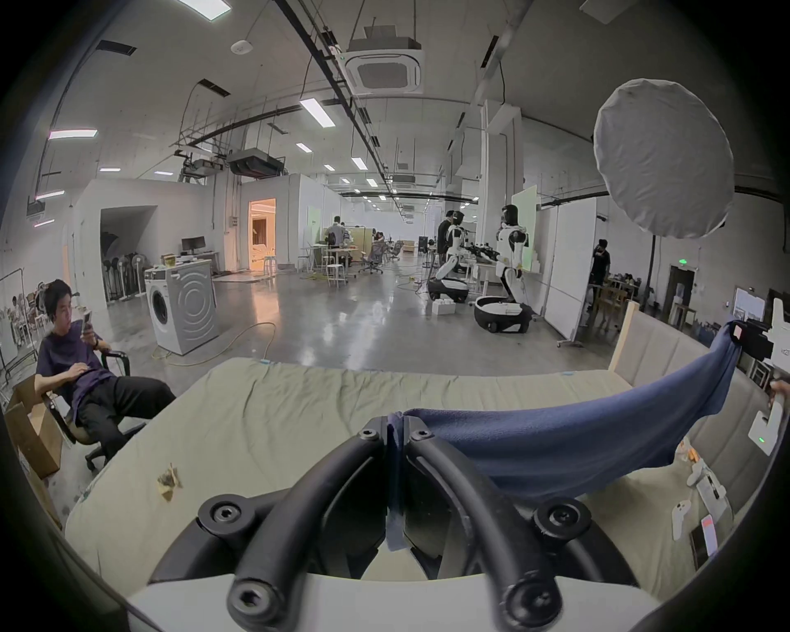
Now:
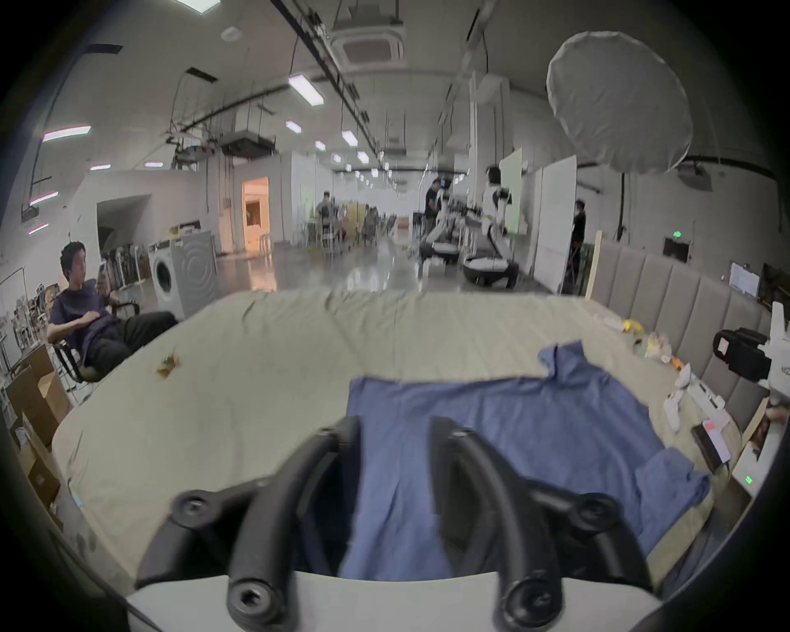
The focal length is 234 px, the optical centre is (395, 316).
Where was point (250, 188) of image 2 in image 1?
[257, 206]
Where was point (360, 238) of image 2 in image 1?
[366, 266]
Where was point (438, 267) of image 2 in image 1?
[448, 306]
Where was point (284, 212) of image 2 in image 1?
[290, 234]
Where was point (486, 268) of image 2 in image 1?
[499, 312]
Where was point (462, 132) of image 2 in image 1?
[473, 162]
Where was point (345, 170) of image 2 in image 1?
[353, 194]
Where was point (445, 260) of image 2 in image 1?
[455, 298]
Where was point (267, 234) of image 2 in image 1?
[272, 256]
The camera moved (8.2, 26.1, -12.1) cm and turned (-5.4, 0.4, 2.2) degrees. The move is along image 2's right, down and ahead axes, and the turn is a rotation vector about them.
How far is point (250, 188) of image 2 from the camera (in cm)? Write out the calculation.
Same point in image 1: (257, 206)
Lens distortion: too large to triangulate
Depth ≈ 555.0 cm
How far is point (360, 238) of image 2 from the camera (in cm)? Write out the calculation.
Same point in image 1: (366, 266)
Lens distortion: small
Without the rotation = (366, 266) rotated by (5.4, -0.4, -2.2) degrees = (361, 244)
Parallax in y = 244 − 238 = 6 px, too small to triangulate
Depth ≈ 635.7 cm
